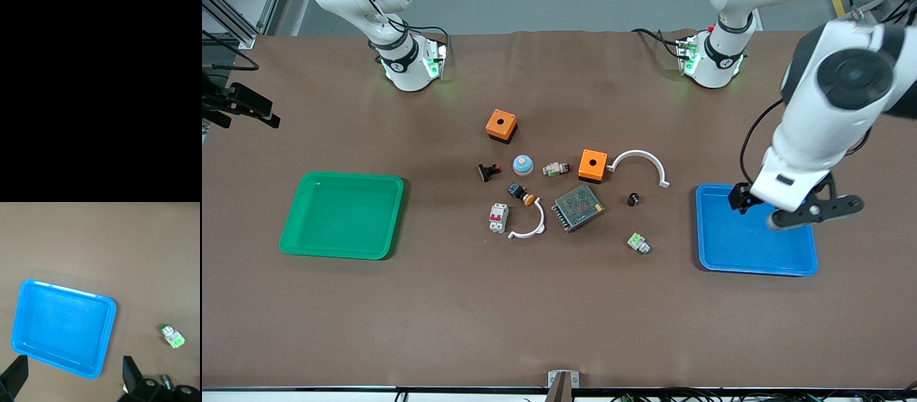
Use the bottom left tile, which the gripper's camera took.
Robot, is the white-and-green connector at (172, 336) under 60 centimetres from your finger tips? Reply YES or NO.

YES.

